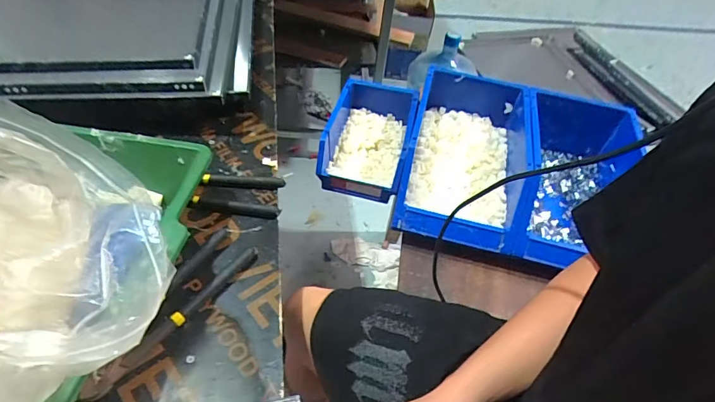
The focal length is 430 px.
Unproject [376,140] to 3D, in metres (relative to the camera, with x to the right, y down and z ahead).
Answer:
(0.037, -0.120, 0.855)

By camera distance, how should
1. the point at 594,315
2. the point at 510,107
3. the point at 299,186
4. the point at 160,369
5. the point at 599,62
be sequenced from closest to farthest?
1. the point at 594,315
2. the point at 160,369
3. the point at 510,107
4. the point at 299,186
5. the point at 599,62

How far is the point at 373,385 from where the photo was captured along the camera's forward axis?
51.7 cm

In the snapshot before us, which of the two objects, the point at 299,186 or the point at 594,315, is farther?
the point at 299,186

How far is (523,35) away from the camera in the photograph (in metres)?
2.303

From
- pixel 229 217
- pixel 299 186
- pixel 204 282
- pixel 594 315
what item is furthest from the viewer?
pixel 299 186

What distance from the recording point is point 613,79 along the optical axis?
202.9cm

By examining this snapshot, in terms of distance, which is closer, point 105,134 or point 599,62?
point 105,134

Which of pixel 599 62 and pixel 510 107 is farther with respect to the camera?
pixel 599 62

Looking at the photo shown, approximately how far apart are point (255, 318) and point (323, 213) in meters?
1.006

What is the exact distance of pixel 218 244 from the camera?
1.843ft

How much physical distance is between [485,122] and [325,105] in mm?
1146

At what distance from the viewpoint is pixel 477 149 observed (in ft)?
2.779

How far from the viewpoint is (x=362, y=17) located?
1.448 meters

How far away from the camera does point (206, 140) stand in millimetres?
711

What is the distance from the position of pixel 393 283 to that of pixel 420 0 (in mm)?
1347

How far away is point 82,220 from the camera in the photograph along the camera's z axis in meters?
0.358

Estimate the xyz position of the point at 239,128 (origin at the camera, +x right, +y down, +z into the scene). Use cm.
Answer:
(-19.8, -12.1, 72.5)

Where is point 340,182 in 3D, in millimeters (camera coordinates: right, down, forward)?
(-31, -32, 778)

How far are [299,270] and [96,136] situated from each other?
0.892m

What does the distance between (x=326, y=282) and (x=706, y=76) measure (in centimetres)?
220.8

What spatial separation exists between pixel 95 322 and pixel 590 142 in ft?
2.940

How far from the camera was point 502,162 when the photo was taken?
32.20 inches
